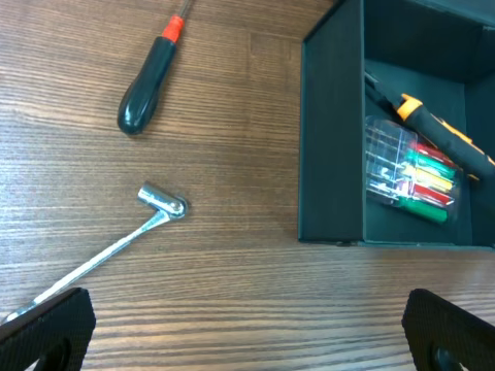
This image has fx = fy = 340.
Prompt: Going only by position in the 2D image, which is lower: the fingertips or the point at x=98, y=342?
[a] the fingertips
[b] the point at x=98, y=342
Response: b

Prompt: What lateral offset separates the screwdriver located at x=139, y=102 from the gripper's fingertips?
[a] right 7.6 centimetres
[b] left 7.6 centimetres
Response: b

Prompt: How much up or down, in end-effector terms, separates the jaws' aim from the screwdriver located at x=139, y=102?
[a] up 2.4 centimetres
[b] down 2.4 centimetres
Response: a

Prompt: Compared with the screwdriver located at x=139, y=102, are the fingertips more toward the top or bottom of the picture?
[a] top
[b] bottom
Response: b

